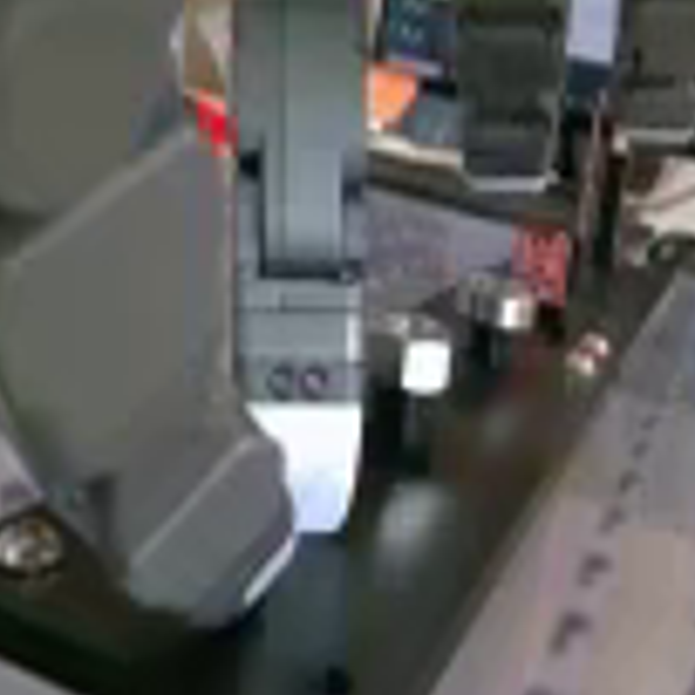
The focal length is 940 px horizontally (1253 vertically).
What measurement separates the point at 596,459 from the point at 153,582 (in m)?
0.16

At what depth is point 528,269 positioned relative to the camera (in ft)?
1.06

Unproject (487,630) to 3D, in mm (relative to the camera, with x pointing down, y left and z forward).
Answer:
(37, -24, 158)

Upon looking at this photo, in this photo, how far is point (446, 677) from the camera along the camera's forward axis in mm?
144

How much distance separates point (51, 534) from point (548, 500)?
0.356 feet

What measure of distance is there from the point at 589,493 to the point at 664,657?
2.36 inches

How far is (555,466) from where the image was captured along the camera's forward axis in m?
0.21

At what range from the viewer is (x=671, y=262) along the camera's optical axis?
85.7cm

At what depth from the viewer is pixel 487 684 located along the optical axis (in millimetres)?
143

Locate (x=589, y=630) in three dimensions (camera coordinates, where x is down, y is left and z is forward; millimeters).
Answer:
(38, -43, 162)

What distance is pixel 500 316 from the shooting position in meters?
0.26

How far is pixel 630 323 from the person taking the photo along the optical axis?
33.8cm

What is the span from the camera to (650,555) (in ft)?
0.63

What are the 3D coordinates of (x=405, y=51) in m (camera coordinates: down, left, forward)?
(-0.296, -0.081, 1.283)

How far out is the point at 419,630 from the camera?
14.0 centimetres
